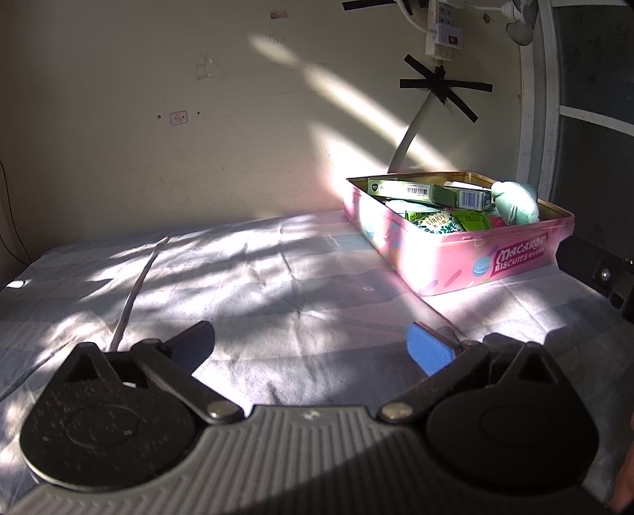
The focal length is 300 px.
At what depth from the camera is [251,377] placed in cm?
22.1

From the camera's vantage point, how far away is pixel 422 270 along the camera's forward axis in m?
0.290

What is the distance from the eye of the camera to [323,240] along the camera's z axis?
44.4cm

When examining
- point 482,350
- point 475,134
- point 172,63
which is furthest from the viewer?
point 475,134

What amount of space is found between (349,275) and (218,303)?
15.5cm

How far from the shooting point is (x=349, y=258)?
38.3 cm

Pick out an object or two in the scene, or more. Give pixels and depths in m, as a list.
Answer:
- pale blue-green plush toy (515, 202): 0.300 m
- pale checked cloth (237, 277): 0.360 m
- long green box (428, 194): 0.382 m

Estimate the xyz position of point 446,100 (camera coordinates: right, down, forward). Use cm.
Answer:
(27.7, -31.0, 49.1)

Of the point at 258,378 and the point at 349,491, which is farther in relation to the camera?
the point at 258,378

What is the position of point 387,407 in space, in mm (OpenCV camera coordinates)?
(18, 36, 61)

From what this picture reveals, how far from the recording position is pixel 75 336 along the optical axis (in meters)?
0.258

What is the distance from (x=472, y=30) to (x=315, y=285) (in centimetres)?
61.3

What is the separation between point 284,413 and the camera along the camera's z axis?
5.9 cm

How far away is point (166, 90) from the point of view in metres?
0.426

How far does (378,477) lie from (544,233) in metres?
0.391

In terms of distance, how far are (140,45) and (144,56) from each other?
0.027 metres

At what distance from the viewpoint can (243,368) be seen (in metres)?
0.231

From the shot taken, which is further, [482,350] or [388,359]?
[388,359]
